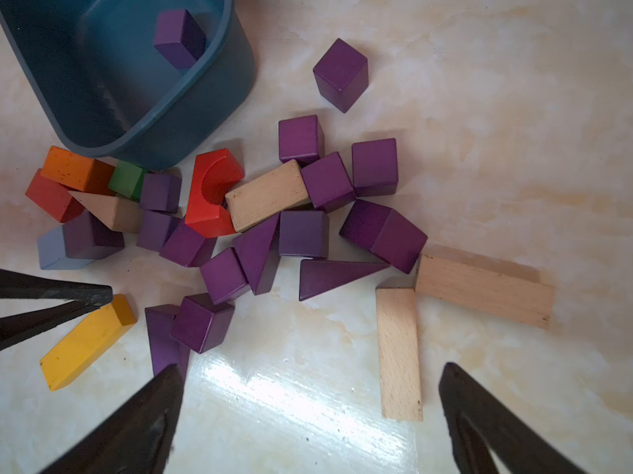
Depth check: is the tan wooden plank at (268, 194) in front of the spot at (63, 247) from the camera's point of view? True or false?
true

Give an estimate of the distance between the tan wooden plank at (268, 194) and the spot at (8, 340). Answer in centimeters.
approx. 17.3 cm

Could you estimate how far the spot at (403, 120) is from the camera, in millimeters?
approx. 205 mm

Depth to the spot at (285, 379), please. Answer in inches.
approx. 7.9 in

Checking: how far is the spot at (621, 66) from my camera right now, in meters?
approx. 0.179 m

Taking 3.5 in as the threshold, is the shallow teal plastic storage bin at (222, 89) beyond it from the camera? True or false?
true

